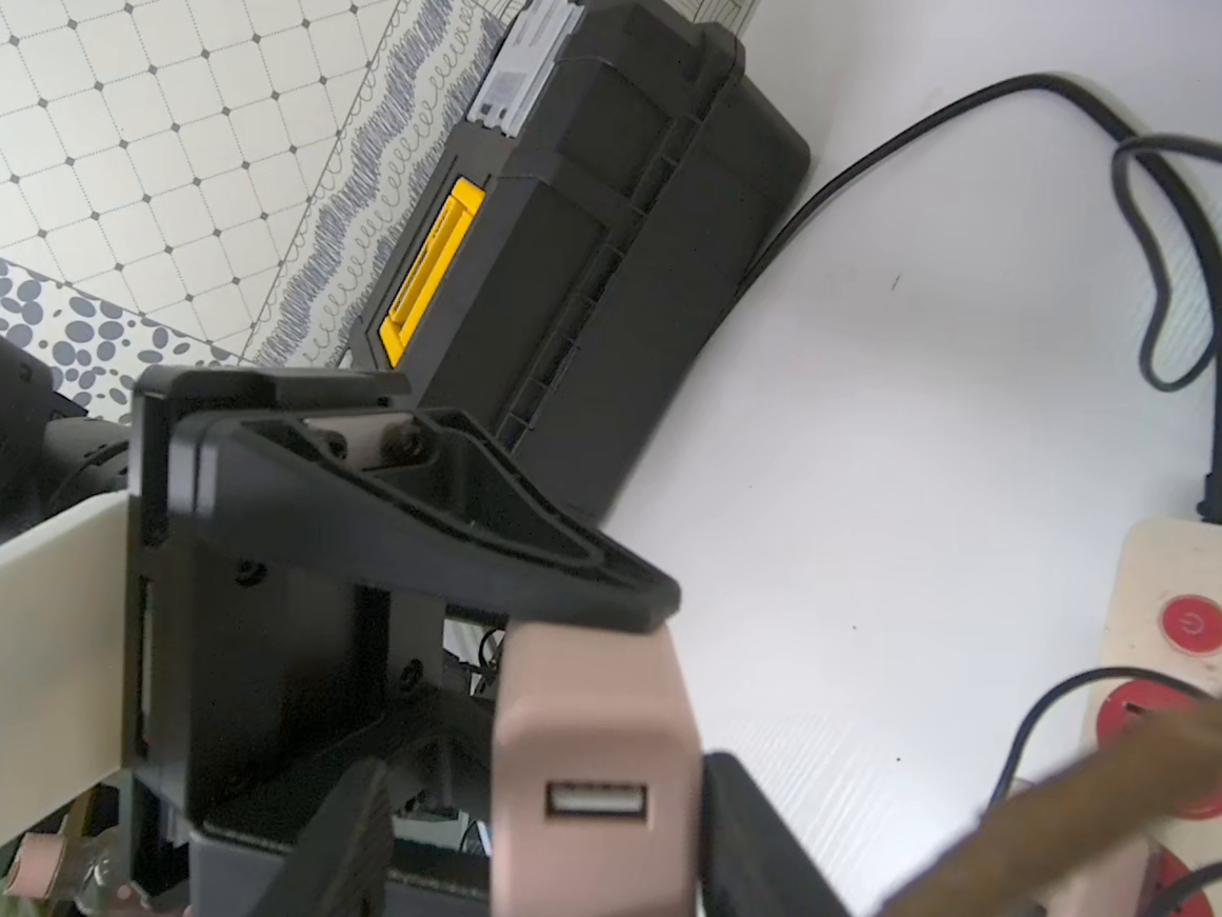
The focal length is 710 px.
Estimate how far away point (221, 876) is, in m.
0.13
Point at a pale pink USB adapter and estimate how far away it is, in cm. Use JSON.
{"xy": [598, 739], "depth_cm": 8.6}
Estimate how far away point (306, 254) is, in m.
0.64
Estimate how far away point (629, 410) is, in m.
0.50
